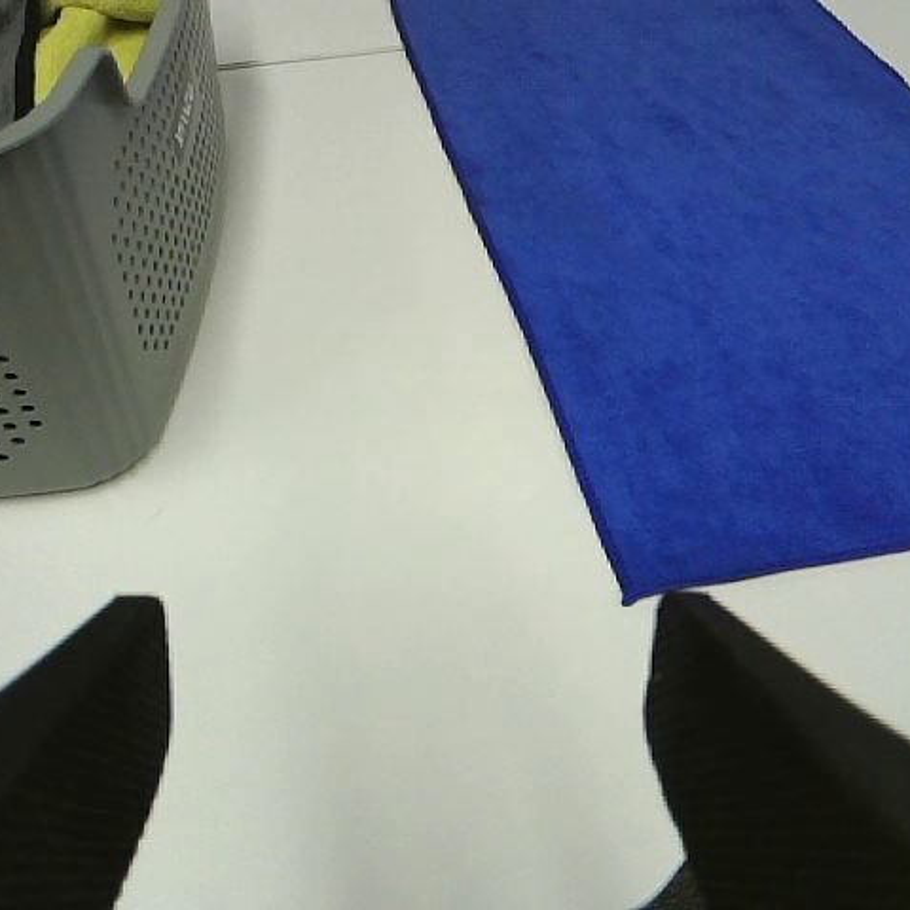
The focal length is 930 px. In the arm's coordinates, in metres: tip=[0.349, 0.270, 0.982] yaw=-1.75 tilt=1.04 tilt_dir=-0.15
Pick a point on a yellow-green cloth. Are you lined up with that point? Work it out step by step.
Yellow-green cloth: at (91, 29)
Spot straight below the gripper: below the picture
Gap right in the picture ≈ -0.157 m
Gap up in the picture ≈ 0.386 m
Picture right, in the arm's axes = (cos(yaw), sin(yaw)) = (cos(-1.75), sin(-1.75)) = (-0.178, -0.984)
Picture up, in the arm's axes = (-sin(yaw), cos(yaw)) = (0.984, -0.178)
Move = gap right · picture right + gap up · picture up = -0.157 · (-0.178, -0.984) + 0.386 · (0.984, -0.178) = (0.408, 0.086) m
New position = tip + move = (0.349, 0.270) + (0.408, 0.086) = (0.757, 0.356) m
Distance to move = √(0.408² + 0.086²) = 0.417 m
Lined up (within 0.02 m)? 0.417 ≥ 0.02, so no
